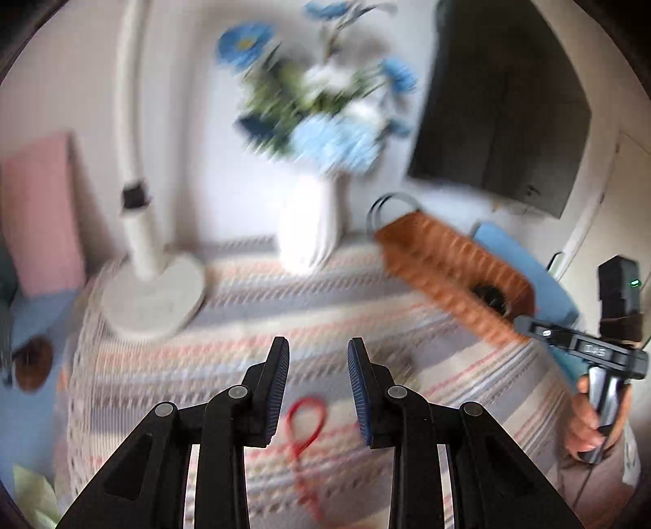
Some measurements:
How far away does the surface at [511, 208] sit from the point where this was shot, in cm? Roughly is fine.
65 centimetres

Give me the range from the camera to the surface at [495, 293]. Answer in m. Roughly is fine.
0.33 metres

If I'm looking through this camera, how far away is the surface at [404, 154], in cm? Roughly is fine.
42 centimetres

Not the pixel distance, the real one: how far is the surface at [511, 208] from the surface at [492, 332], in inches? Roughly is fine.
25 inches

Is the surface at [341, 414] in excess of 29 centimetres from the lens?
no

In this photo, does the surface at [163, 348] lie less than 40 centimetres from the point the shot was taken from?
yes

